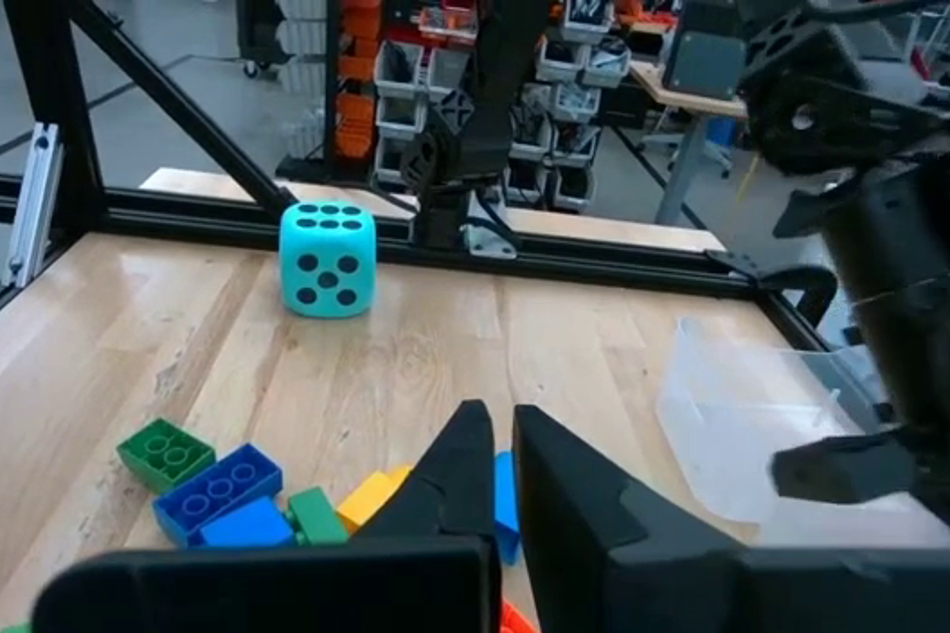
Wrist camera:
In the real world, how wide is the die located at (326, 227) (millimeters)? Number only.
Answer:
77
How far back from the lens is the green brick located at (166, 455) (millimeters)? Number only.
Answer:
343
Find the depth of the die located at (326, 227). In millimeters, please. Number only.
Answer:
498
